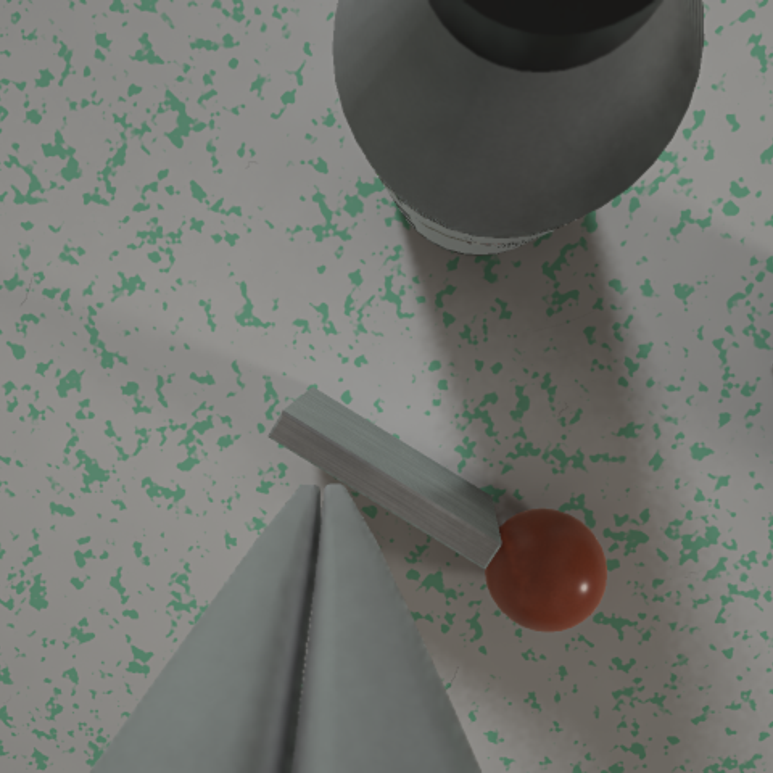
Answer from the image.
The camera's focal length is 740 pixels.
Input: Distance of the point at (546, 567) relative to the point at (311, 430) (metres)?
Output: 0.08 metres.
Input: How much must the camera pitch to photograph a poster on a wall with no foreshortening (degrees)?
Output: 81°.
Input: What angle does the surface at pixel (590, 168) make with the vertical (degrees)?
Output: 27°.
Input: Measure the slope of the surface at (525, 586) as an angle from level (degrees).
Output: 25°.
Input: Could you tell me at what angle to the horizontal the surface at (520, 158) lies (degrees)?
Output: 63°.
